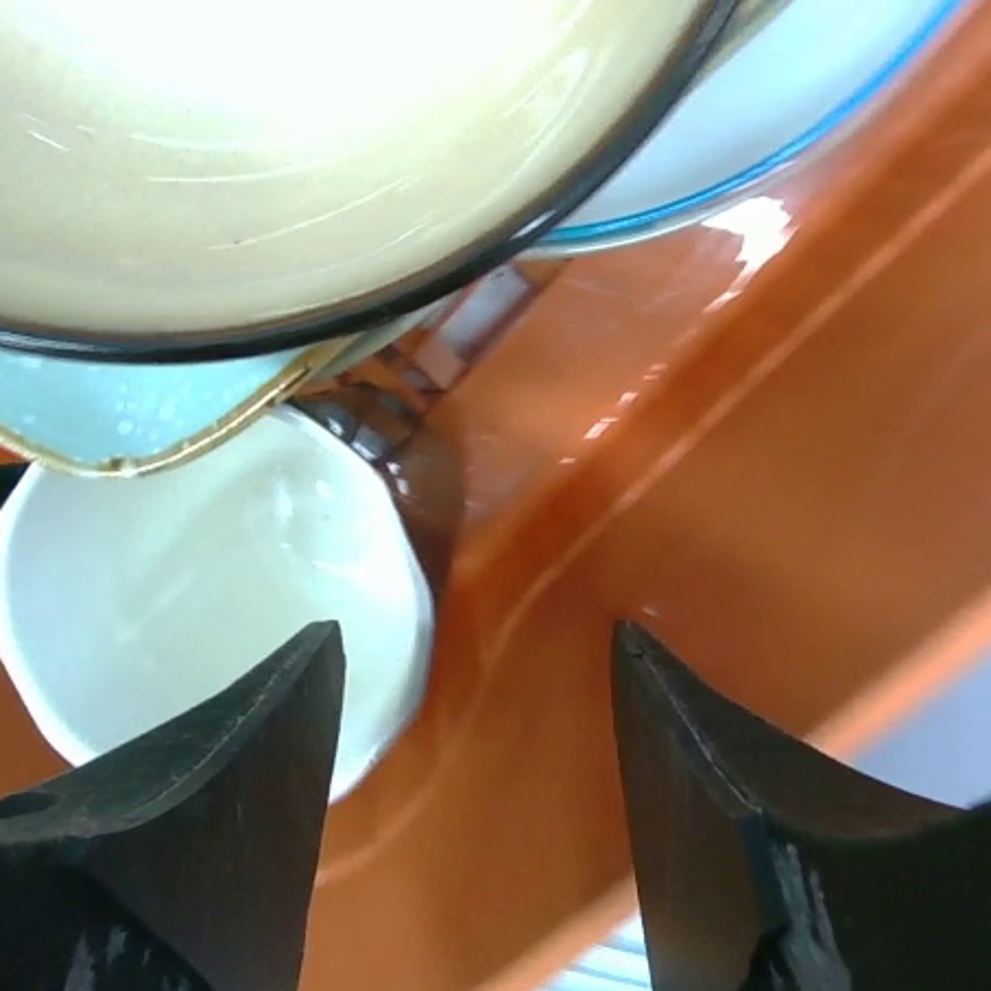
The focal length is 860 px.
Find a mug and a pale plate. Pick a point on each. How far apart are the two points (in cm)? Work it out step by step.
Mug: pixel (138, 590), depth ≈ 15.8 cm
Pale plate: pixel (813, 70), depth ≈ 16.1 cm
Gap across the image ≈ 16.0 cm
Depth gap = 16.1 − 15.8 = 0.3 cm
Straight-line distance = √(gap across the image² + depth gap²) = √(16.0² + 0.3²) = 16.0 cm
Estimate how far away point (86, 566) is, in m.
0.155
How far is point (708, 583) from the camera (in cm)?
18.1
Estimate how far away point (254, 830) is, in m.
0.096
